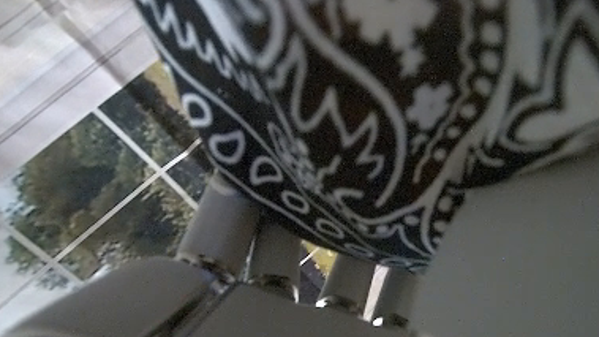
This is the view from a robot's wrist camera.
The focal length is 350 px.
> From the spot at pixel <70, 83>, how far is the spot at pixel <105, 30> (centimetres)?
5.5 cm
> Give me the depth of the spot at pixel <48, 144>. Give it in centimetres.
40.0 cm
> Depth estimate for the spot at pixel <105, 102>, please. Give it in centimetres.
39.5 cm
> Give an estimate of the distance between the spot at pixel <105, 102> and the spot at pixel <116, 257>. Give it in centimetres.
14.8 cm
